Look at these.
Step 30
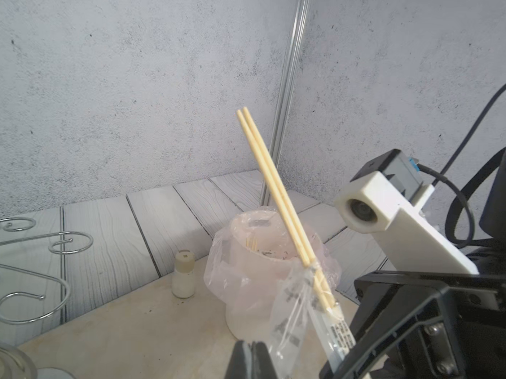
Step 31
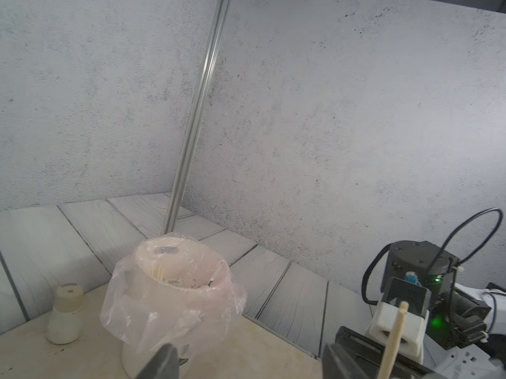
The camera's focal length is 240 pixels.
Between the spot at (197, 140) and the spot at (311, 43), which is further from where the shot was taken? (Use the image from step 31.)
the spot at (197, 140)
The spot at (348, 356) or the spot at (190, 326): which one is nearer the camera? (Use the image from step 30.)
the spot at (348, 356)
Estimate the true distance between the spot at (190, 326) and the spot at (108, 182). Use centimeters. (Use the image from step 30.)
34.8 cm
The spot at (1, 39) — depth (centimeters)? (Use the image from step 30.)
33.3 cm
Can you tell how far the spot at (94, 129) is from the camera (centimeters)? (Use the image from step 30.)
45.0 cm
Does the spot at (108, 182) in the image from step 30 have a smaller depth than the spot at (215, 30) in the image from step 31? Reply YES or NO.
YES
